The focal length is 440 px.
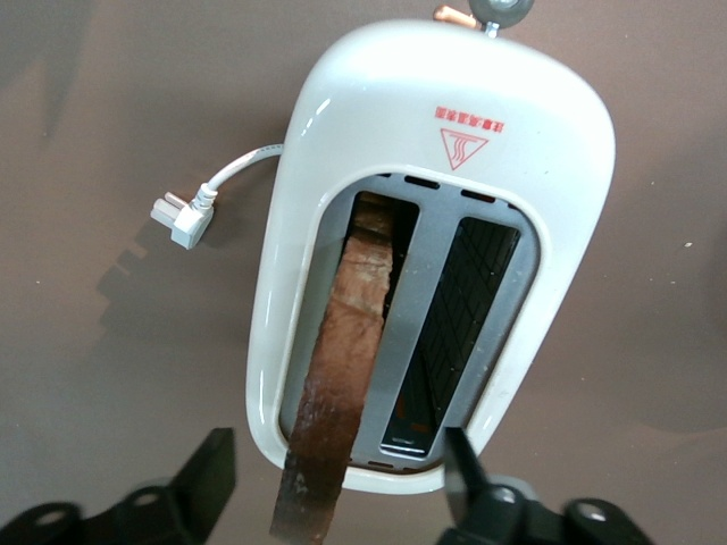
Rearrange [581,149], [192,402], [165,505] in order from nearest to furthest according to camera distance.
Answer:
[165,505] < [581,149] < [192,402]

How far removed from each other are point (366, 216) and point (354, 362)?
0.08 meters

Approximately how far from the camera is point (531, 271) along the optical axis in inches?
6.94

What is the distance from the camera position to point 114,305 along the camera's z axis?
0.37 metres

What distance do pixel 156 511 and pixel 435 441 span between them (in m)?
0.15

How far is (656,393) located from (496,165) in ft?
1.22

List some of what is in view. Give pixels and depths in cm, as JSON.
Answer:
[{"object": "brown toast slice", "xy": [342, 387], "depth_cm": 12.5}]

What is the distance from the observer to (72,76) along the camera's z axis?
29.0 centimetres

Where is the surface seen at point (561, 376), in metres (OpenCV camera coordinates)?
(0.178, 0.090, 0.401)

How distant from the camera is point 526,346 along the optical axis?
0.625 ft

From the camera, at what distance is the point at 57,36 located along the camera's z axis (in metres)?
0.28

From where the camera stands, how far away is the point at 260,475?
0.46 m

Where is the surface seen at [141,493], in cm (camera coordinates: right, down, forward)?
(-5.7, 5.4, 10.9)

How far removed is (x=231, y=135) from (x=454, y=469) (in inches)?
10.40

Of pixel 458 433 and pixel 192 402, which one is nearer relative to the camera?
pixel 458 433

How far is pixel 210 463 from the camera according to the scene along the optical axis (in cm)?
13.1

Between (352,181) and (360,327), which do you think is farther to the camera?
(352,181)

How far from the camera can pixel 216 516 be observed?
13.5cm
